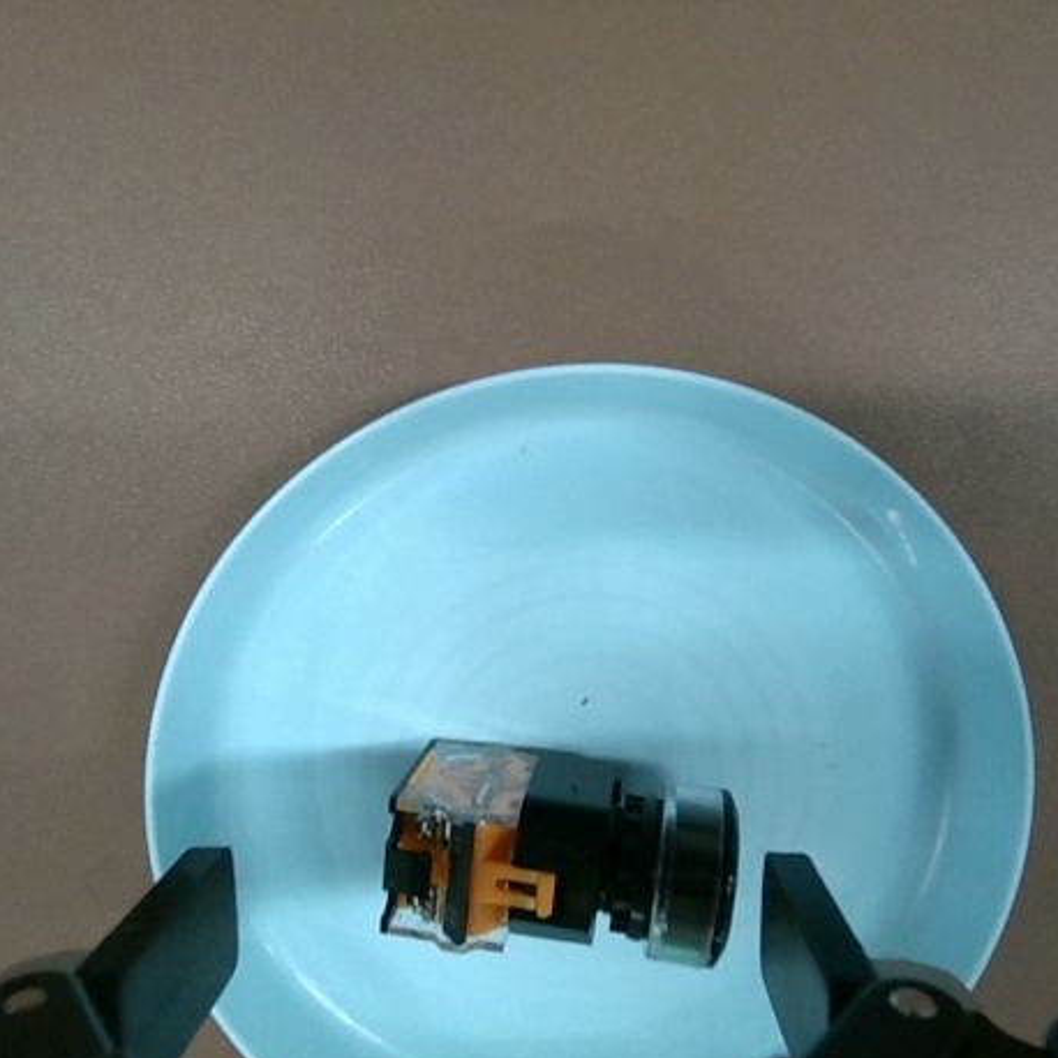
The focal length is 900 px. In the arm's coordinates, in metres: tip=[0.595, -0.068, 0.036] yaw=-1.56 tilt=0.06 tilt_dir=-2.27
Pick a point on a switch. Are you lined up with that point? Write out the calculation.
Switch: pixel (548, 851)
Spot straight below the gripper: (499, 890)
Error right in the picture: about 0.010 m
Error up in the picture: about 0.008 m
Picture right, in the arm's axes = (cos(yaw), sin(yaw)) = (cos(-1.56), sin(-1.56)) = (0.011, -1.000)
Picture up, in the arm's axes = (-sin(yaw), cos(yaw)) = (1.000, 0.011)
Move = error right * picture right + error up * picture up = 0.010 * (0.011, -1.000) + 0.008 * (1.000, 0.011) = (0.008, -0.010) m
New position = tip + move = (0.595, -0.068) + (0.008, -0.010) = (0.603, -0.078) m
Length of the move = sqrt(0.008^2 + (-0.010)^2) = 0.013 m
Lined up (within 0.02 m)? 0.013 < 0.02, so yes
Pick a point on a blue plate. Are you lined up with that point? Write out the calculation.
Blue plate: pixel (594, 555)
Spot straight below the gripper: (499, 890)
Error right in the picture: about 0.023 m
Error up in the picture: about 0.060 m
Picture right, in the arm's axes = (cos(yaw), sin(yaw)) = (cos(-1.56), sin(-1.56)) = (0.011, -1.000)
Picture up, in the arm's axes = (-sin(yaw), cos(yaw)) = (1.000, 0.011)
Move = error right * picture right + error up * picture up = 0.023 * (0.011, -1.000) + 0.060 * (1.000, 0.011) = (0.060, -0.022) m
New position = tip + move = (0.595, -0.068) + (0.060, -0.022) = (0.655, -0.090) m
Length of the move = sqrt(0.060^2 + (-0.022)^2) = 0.064 m
Lined up (within 0.02 m)? 0.064 >= 0.02, so no
